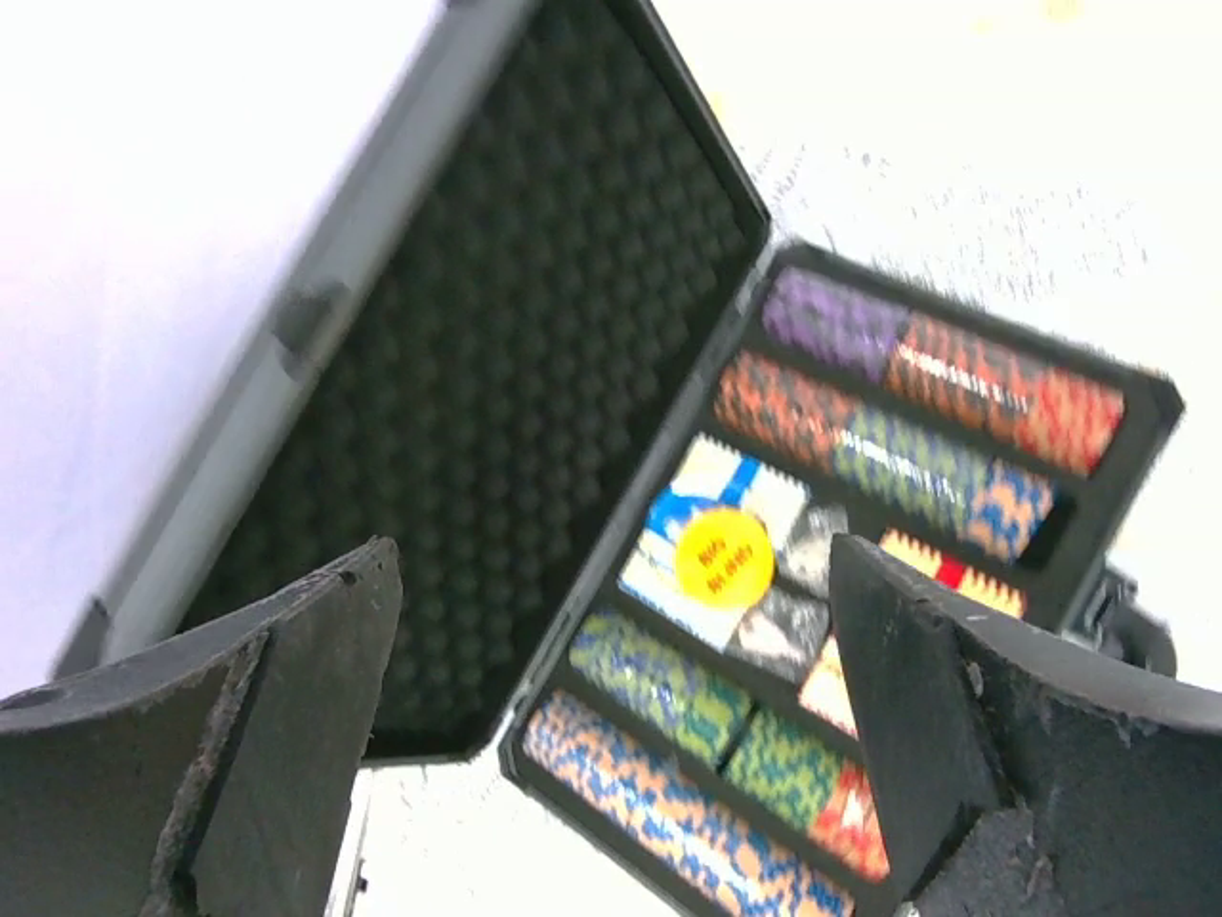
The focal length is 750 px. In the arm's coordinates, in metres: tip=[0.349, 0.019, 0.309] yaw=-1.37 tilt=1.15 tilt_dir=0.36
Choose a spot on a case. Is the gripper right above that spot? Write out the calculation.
Case: pixel (506, 405)
Where the gripper would land: (775, 617)
Offset right in the picture ≈ -0.097 m
Offset up in the picture ≈ 0.087 m
Picture right, in the arm's axes = (cos(yaw), sin(yaw)) = (cos(-1.37), sin(-1.37)) = (0.199, -0.980)
Picture up, in the arm's axes = (-sin(yaw), cos(yaw)) = (0.980, 0.199)
Move = offset right × picture right + offset up × picture up = -0.097 × (0.199, -0.980) + 0.087 × (0.980, 0.199) = (0.066, 0.112) m
Target = tip + move = (0.349, 0.019) + (0.066, 0.112) = (0.415, 0.131) m
Length of the move = √(0.066² + 0.112²) = 0.130 m
Lined up (within 0.02 m)? 0.130 ≥ 0.02, so no
